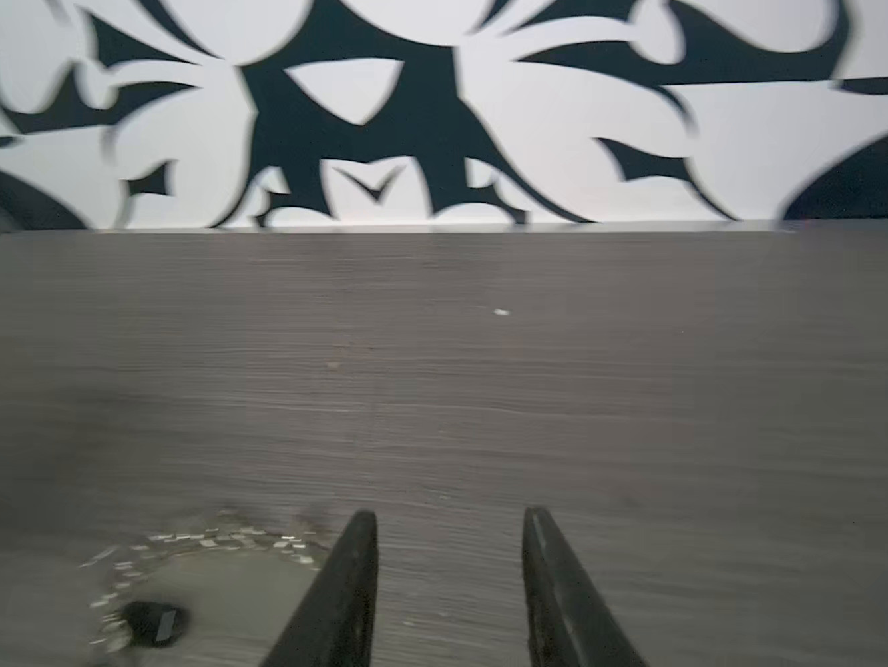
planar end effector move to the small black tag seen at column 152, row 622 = Left: 0.194 m; down: 0.236 m.
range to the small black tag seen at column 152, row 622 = 0.292 m.
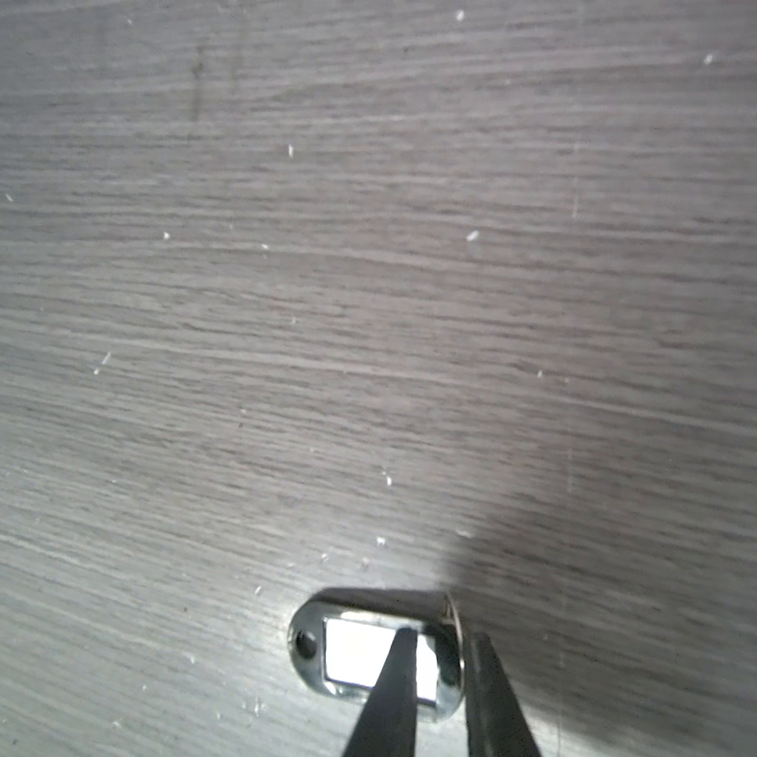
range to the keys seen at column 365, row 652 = 0.109 m.
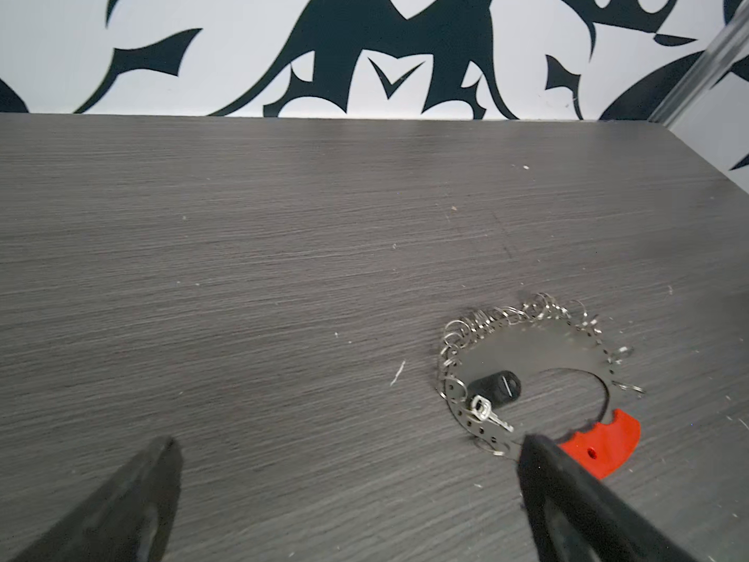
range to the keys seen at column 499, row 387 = 0.281 m.
